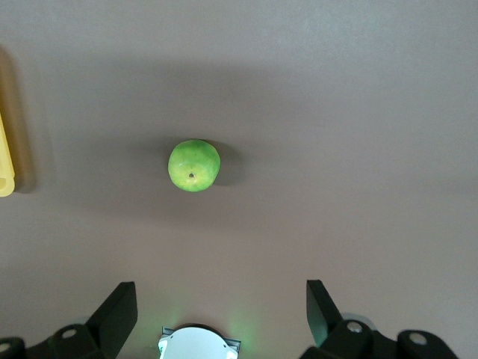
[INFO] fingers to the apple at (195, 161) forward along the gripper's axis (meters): 0.268
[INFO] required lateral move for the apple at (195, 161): left
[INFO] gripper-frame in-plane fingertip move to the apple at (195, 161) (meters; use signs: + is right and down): -0.053, -0.058
